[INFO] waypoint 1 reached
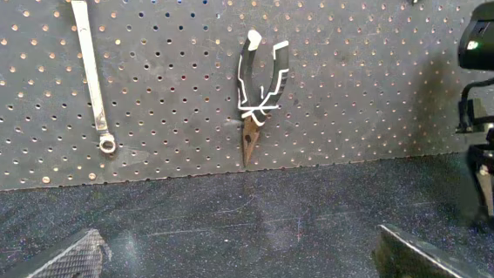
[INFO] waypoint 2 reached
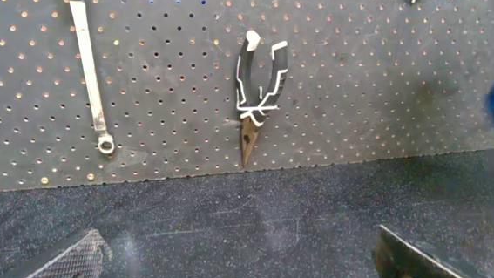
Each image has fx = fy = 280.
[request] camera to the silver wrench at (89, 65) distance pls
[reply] 27.5 cm
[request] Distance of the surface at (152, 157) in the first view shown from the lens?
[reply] 34.3 cm
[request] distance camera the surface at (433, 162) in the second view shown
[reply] 44.3 cm
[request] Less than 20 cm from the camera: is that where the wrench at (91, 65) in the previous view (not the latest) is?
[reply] No
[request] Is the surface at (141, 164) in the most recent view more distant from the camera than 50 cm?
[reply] No
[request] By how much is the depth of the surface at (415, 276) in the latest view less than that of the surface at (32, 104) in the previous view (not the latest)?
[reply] 20.2 cm
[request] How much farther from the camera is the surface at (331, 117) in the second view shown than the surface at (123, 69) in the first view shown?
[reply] 8.8 cm
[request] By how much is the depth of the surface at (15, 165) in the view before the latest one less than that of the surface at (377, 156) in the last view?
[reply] 11.6 cm
